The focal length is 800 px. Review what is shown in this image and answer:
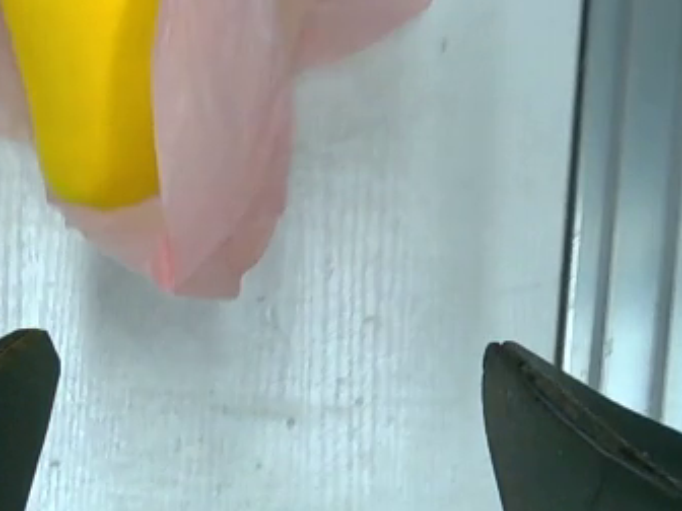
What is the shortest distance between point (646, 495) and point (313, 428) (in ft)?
0.77

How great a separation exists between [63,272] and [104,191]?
0.239ft

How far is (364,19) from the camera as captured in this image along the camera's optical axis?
29.8 centimetres

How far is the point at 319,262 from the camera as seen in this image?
0.31m

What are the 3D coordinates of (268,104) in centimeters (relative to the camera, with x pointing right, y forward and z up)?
(-1.7, 18.6, 3.5)

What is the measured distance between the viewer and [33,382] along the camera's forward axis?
0.14 m

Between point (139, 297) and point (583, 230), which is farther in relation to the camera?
point (583, 230)

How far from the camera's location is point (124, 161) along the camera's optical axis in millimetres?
223

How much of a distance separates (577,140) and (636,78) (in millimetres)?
37

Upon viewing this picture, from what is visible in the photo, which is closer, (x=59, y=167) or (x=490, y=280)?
(x=59, y=167)

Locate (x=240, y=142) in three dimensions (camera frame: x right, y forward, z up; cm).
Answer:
(-2.3, 18.4, 2.6)

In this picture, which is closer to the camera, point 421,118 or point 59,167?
point 59,167

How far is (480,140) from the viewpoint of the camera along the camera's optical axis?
1.053 ft

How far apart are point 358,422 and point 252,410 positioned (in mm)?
42

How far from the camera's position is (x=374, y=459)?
0.32 m

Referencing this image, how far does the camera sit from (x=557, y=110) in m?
0.33

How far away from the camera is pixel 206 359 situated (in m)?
0.30

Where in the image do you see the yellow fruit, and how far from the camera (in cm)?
[78,13], 20.0 cm
